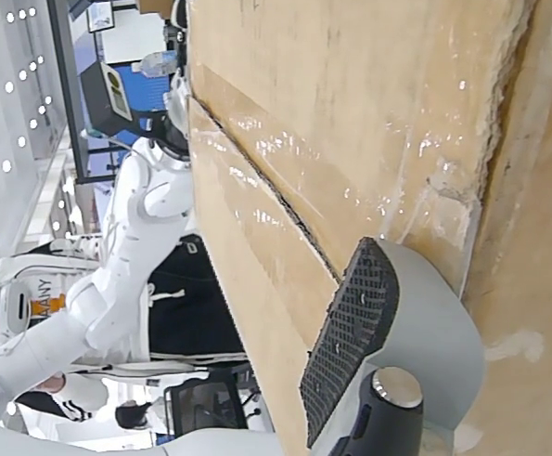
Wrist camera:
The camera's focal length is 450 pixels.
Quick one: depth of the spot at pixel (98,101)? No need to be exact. 16 in
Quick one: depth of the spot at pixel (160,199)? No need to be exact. 21 in
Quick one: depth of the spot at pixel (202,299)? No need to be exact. 47 in
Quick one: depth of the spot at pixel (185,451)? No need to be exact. 21 in
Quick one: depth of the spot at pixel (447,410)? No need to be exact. 3 in
